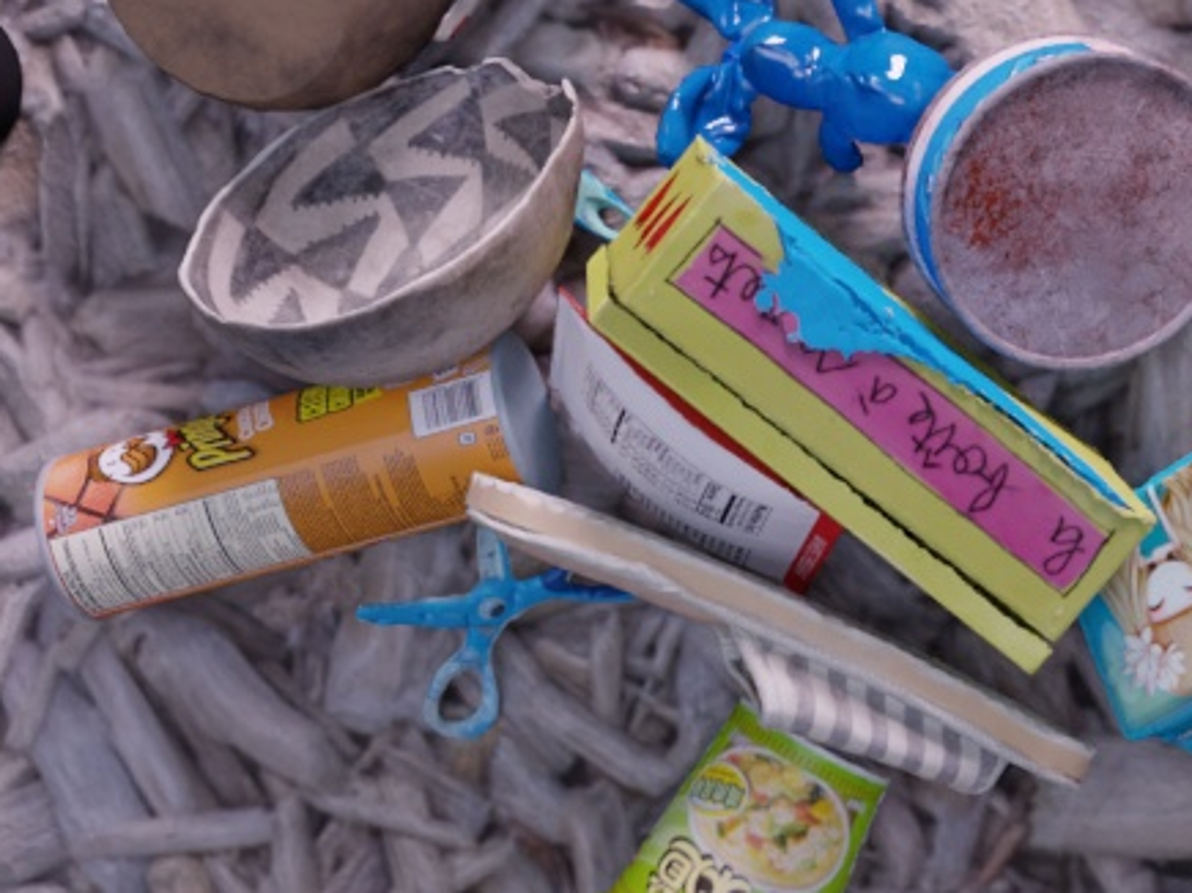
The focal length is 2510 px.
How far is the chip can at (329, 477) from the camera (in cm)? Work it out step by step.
Opposite edges: (45, 547), (551, 411)
True size parallel to the image plane ≈ 22.7 cm
Size in the image = sqrt((551 - 45)^2 + (547 - 411)^2) = 524 px
Depth = focal length * true size / size in the image = 2510 * 22.7 / 524 = 108.7 cm
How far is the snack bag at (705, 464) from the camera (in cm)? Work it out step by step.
Opposite edges: (551, 341), (816, 576)
True size parallel to the image plane ≈ 14.4 cm
Size in the image = sqrt((816 - 551)^2 + (576 - 341)^2) = 354 px
Depth = focal length * true size / size in the image = 2510 * 14.4 / 354 = 102.1 cm
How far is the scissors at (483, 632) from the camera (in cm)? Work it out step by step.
Opposite edges: (429, 727), (630, 594)
True size parallel to the image plane ≈ 10.3 cm
Size in the image = sqrt((630 - 429)^2 + (727 - 594)^2) = 241 px
Depth = focal length * true size / size in the image = 2510 * 10.3 / 241 = 107.3 cm
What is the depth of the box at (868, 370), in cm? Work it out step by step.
Opposite edges: (628, 219), (1094, 592)
True size parallel to the image plane ≈ 23.4 cm
Size in the image = sqrt((1094 - 628)^2 + (592 - 219)^2) = 597 px
Depth = focal length * true size / size in the image = 2510 * 23.4 / 597 = 98.4 cm
